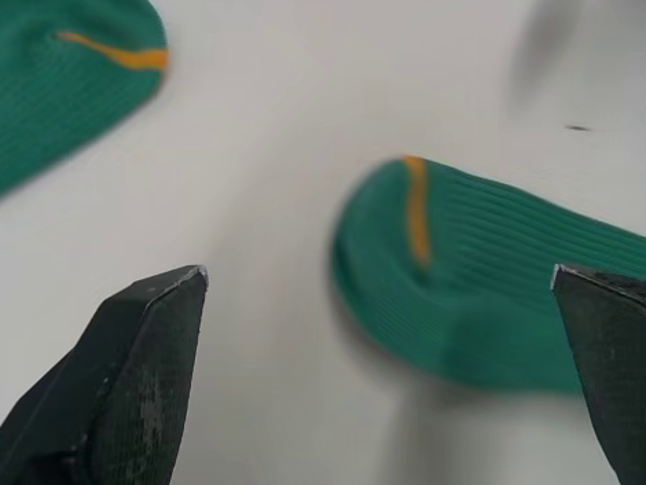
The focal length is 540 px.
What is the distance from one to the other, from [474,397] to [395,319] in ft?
0.09

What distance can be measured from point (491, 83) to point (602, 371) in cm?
15.0

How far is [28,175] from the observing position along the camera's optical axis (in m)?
0.17

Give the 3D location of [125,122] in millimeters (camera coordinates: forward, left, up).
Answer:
(181, 65, 40)

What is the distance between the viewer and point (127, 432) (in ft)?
0.21

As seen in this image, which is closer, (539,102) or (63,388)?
(63,388)

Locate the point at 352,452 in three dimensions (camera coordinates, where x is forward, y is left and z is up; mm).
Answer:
(127, -7, -48)

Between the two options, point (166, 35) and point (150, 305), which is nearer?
point (150, 305)

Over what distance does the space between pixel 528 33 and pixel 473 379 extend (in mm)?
162

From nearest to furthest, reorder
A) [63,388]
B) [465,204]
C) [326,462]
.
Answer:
[63,388] → [326,462] → [465,204]

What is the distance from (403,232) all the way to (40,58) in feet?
0.44

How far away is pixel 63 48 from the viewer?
0.615 feet

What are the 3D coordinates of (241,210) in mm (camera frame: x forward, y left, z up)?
(163, 24, 9)

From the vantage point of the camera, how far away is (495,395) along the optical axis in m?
0.14

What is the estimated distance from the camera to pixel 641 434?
7.3 centimetres

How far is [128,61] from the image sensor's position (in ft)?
0.63

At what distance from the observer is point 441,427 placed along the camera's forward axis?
0.431 feet

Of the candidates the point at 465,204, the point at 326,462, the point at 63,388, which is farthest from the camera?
the point at 465,204

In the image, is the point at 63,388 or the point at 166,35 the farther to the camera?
the point at 166,35

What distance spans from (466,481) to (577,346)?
0.165ft

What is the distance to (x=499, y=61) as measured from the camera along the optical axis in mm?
216

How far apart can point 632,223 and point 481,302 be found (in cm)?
6.8

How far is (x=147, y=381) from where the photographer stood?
0.235ft
